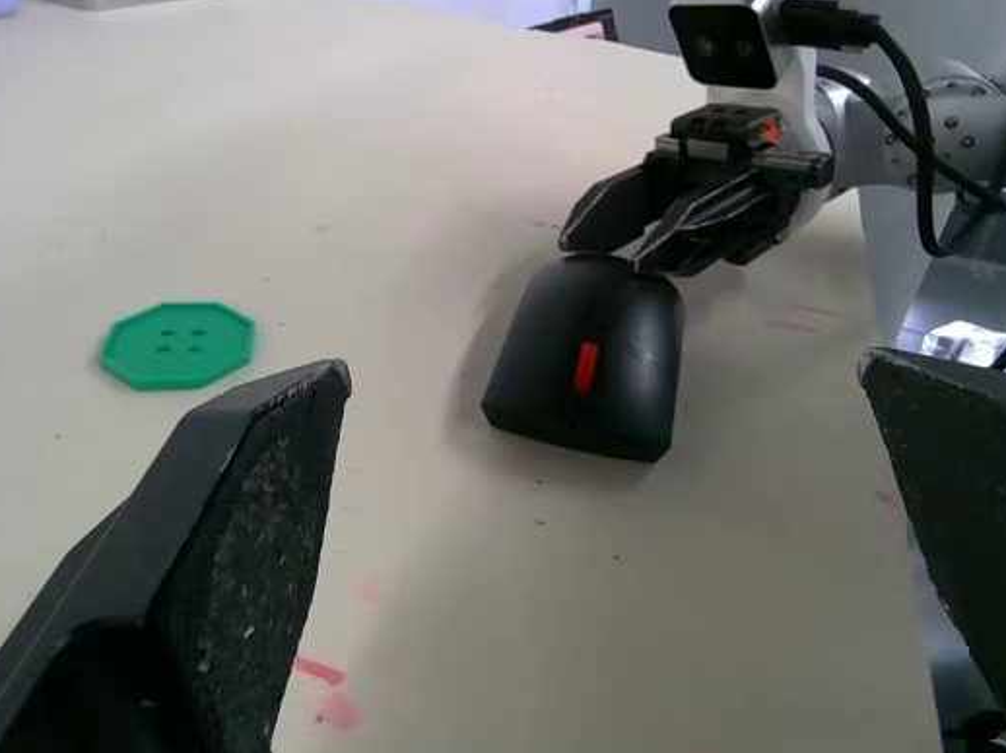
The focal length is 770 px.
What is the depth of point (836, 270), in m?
0.376
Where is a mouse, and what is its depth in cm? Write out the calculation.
Location: (587, 367)
Endpoints: (508, 333), (678, 372)
Size in the image = √((678 - 508)² + (372 - 333)²) = 174 px
Actual size ≈ 6.0 cm
Distance = focal length · actual size / size in the image = 770 · 6.0 / 174 = 26.6 cm
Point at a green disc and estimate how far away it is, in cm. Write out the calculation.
Location: (177, 344)
Endpoints: (105, 346), (251, 346)
Size in the image = 251 - 105 = 146 px
Actual size ≈ 4.6 cm
Distance = focal length · actual size / size in the image = 770 · 4.6 / 146 = 24.3 cm
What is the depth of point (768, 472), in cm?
24.2
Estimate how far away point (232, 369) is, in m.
0.249
